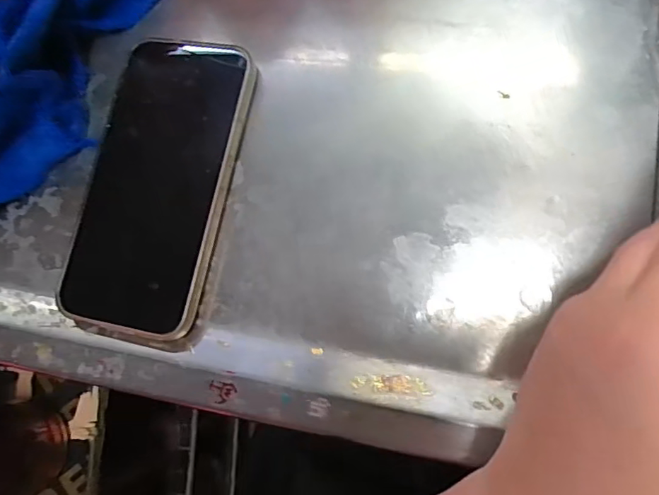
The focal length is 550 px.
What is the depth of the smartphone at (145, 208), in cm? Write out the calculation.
Edge pixels: (194, 41), (118, 332)
Real size across the line of sight ≈ 16.0 cm
Size in pixels = √((194 - 118)² + (332 - 41)²) = 301 px
Depth = focal length × real size / size in pixels = 550 × 16.0 / 301 = 29.2 cm
